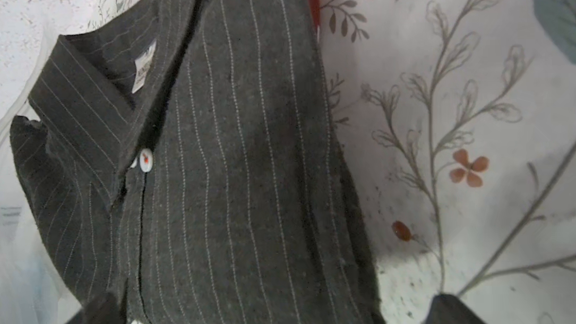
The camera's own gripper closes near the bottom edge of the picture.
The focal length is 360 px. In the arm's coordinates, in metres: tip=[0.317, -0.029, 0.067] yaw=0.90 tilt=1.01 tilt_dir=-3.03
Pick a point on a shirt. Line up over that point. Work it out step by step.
Shirt: at (186, 178)
Spot straight below the gripper: (335, 298)
Error right in the picture ≈ -0.063 m
Error up in the picture ≈ 0.034 m
Picture right, in the arm's axes = (cos(yaw), sin(yaw)) = (cos(0.90), sin(0.90)) = (0.622, 0.783)
Picture up, in the arm's axes = (-sin(yaw), cos(yaw)) = (-0.783, 0.622)
Move = error right × picture right + error up × picture up = -0.063 × (0.622, 0.783) + 0.034 × (-0.783, 0.622) = (-0.066, -0.028) m
Target = tip + move = (0.317, -0.029) + (-0.066, -0.028) = (0.251, -0.057) m
Length of the move = √((-0.066)² + (-0.028)²) = 0.072 m
Lined up already (within 0.02 m)? 0.072 ≥ 0.02, so no
